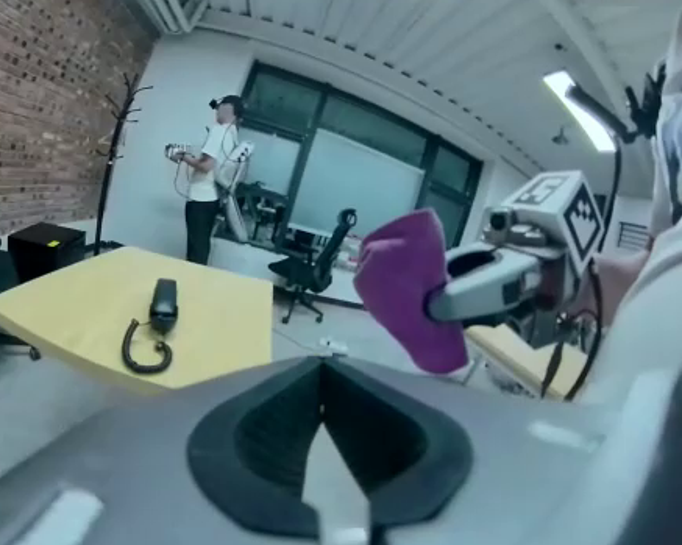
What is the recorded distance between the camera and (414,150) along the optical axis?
2.931m

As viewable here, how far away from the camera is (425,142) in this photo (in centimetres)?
293.1

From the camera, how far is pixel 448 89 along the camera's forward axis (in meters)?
2.186

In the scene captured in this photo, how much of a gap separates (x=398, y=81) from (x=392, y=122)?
576 millimetres

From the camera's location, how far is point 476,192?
10.666 ft

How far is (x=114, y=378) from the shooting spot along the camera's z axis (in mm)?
273

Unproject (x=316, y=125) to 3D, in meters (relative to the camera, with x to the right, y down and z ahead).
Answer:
(-0.277, -1.764, 2.495)

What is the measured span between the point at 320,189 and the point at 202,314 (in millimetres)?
2501

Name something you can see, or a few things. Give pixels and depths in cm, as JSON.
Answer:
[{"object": "handset", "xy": [163, 303], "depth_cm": 39.5}, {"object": "cloth", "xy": [411, 288], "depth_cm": 17.0}]

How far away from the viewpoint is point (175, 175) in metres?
2.059

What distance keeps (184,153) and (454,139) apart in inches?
130.03

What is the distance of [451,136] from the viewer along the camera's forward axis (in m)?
2.799

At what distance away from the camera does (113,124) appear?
143.2 cm

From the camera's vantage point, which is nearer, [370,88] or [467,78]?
[467,78]

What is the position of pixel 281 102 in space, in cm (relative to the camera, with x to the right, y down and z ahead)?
(-68.4, -203.8, 233.2)

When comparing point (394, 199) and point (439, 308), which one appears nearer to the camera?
point (439, 308)

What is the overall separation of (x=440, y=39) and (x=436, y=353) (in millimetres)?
2631

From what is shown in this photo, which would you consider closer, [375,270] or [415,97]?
[375,270]
